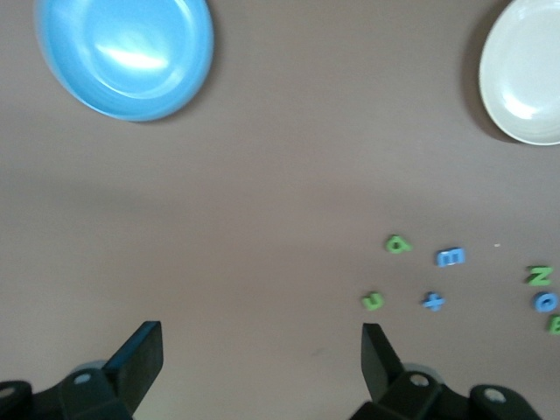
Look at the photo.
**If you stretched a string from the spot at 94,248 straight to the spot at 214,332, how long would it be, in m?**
around 0.215 m

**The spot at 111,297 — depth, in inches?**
around 19.8 in

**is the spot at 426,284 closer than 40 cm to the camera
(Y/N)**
N

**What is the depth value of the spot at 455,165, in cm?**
around 47.8 cm

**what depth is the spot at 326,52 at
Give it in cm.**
around 43.6 cm

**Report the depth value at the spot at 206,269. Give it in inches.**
around 19.6 in

